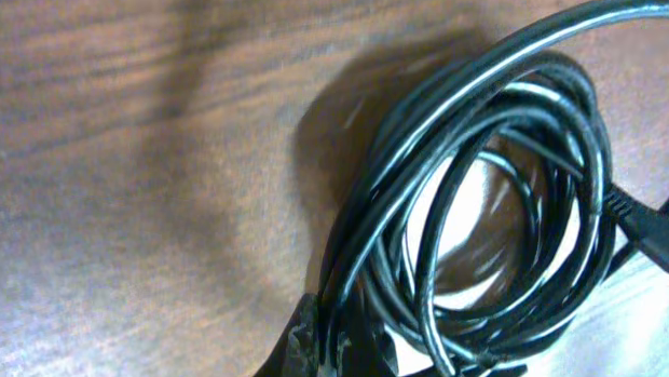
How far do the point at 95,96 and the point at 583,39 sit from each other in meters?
0.184

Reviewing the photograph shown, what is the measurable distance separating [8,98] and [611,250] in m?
0.218

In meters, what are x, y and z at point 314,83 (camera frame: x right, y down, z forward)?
(-0.006, -0.033, 0.112)

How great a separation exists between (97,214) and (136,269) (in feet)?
0.067

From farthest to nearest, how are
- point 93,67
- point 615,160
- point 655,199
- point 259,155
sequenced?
point 655,199, point 615,160, point 259,155, point 93,67

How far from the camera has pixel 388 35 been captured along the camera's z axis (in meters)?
0.117

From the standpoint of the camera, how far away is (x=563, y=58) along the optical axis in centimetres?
13.1

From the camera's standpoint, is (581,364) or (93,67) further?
(581,364)

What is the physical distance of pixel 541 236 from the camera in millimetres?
161

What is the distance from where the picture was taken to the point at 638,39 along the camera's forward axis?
16.2 centimetres

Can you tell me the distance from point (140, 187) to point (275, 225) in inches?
1.68

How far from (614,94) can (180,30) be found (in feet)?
0.621

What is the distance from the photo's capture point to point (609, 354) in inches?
8.97

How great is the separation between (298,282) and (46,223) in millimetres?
78

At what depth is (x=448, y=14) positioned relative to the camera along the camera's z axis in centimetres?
12.3

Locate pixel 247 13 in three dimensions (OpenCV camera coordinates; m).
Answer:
(-0.025, -0.050, 0.100)

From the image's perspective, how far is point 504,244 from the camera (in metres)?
0.163

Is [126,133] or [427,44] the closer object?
[126,133]

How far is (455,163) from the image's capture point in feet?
0.389

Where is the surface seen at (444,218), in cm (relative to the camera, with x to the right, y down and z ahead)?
(3.6, 1.0, 11.6)

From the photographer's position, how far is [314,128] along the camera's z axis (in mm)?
116

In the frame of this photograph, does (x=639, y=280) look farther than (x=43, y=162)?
Yes

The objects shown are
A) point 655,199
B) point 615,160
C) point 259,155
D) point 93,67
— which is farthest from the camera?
point 655,199
